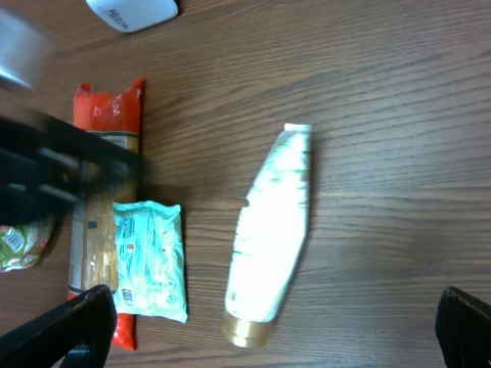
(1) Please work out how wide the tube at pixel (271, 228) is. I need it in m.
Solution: 0.064 m.
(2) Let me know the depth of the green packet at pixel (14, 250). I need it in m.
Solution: 0.403 m.
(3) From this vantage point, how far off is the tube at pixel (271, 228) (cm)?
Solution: 30.6 cm.
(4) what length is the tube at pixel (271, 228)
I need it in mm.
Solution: 228 mm.
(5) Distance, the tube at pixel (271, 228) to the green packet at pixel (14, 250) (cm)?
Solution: 33.3 cm.
